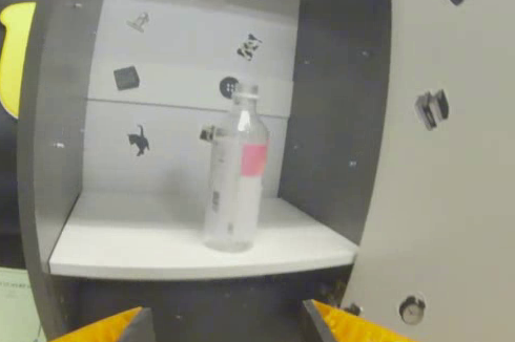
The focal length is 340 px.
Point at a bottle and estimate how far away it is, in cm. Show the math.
Position in the image: (242, 130)
Edge pixels: (210, 164), (264, 170)
Size in pixels = sqrt((264 - 210)^2 + (170 - 164)^2) = 54 px
Actual size ≈ 6.1 cm
Distance = focal length * actual size / size in pixels = 340 * 6.1 / 54 = 38.4 cm
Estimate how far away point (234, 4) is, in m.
0.59
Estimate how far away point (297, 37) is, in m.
0.62
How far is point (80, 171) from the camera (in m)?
0.53
